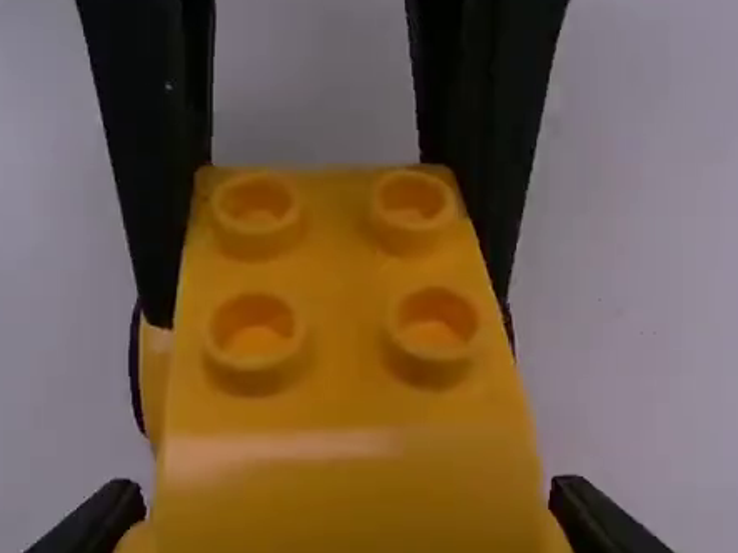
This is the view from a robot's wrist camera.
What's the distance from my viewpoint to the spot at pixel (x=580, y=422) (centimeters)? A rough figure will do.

13 centimeters

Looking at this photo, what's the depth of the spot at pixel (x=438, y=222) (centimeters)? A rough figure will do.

7 centimeters

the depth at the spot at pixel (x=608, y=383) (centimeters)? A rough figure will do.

13 centimeters

